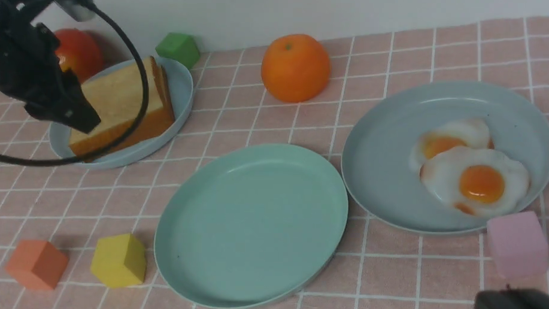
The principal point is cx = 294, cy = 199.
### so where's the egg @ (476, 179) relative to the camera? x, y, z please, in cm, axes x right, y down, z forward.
(15.5, -1.7, 46.4)

